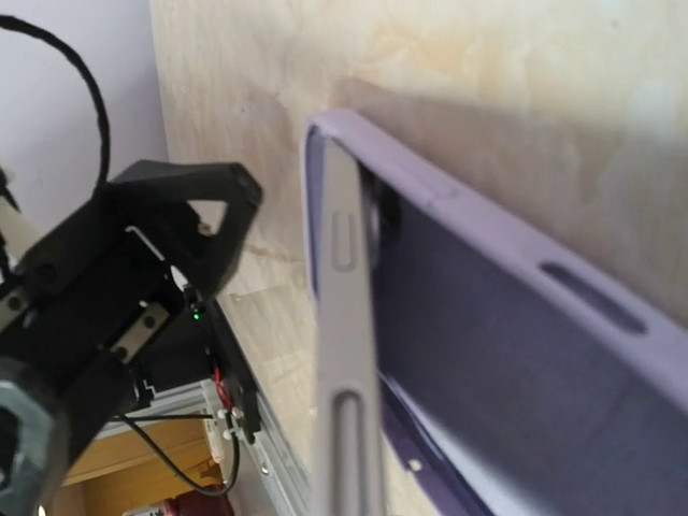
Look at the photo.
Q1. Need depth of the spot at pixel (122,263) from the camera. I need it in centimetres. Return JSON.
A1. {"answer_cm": 22.5}

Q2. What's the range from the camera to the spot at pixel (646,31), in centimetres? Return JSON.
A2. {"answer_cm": 6.1}

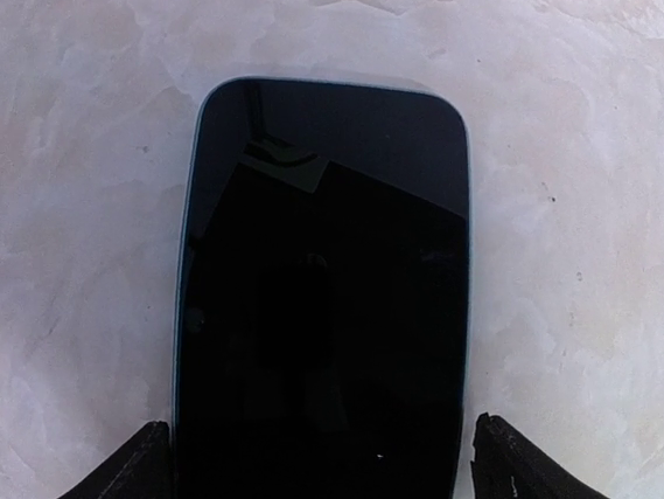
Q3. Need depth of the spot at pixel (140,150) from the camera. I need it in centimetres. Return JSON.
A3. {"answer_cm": 10.4}

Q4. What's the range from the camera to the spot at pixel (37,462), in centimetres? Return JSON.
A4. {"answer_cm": 9.2}

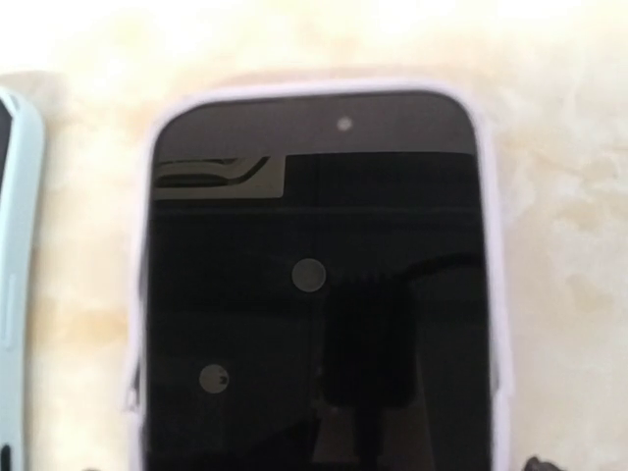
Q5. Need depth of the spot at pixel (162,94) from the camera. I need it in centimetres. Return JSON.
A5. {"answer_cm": 12.1}

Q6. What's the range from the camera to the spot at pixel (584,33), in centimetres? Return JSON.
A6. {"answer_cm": 11.3}

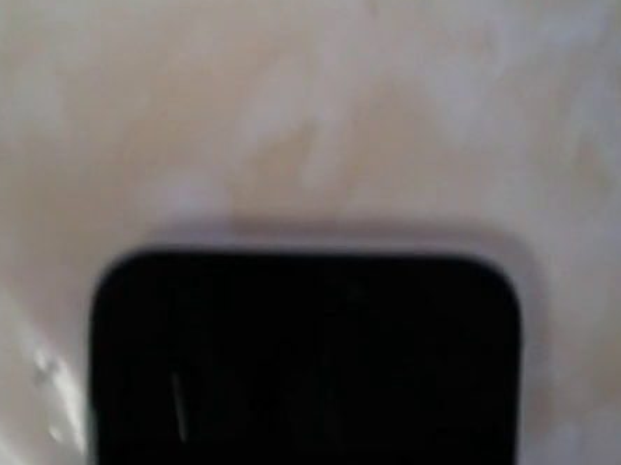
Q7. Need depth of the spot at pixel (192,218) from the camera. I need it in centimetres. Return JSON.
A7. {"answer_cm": 12.3}

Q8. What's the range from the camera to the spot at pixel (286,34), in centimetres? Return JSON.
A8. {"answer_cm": 12.7}

